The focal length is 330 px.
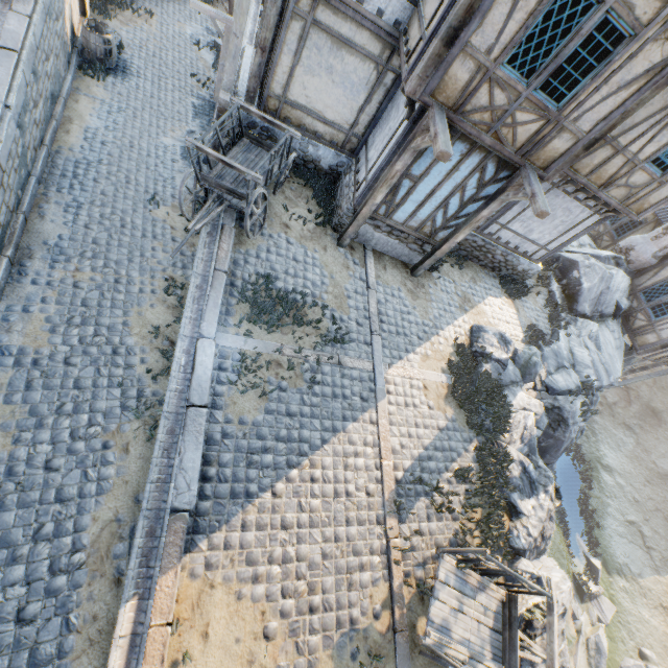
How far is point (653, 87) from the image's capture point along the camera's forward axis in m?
6.09

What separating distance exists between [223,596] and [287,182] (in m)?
9.69

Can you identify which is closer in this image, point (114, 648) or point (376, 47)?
point (114, 648)

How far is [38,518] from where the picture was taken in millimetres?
5148

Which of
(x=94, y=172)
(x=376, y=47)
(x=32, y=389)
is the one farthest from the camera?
(x=94, y=172)

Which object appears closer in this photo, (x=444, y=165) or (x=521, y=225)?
(x=444, y=165)

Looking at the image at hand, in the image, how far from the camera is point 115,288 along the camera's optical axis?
25.9 feet

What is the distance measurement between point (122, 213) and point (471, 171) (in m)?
9.26

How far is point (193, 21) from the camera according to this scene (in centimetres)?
1656

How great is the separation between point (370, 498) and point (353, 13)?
10.2 metres

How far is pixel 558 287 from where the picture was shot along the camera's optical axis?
14359 millimetres

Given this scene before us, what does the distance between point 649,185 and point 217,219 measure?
37.3 feet

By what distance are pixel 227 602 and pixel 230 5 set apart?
765 inches

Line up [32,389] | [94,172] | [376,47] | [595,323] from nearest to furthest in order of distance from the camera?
[32,389]
[376,47]
[94,172]
[595,323]

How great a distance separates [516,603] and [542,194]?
8.05 m

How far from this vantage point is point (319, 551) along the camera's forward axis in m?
6.03

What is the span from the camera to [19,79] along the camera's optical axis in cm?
726

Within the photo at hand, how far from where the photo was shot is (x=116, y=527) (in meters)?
5.46

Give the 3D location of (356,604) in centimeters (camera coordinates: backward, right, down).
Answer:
(-593, 40, 481)

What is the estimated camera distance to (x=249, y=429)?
6371 mm

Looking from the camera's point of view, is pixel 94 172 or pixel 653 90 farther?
pixel 94 172

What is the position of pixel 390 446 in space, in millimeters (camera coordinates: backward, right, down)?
(-7613, 1297, 2558)

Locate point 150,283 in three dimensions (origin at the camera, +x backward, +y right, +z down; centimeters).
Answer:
(-838, -459, -127)
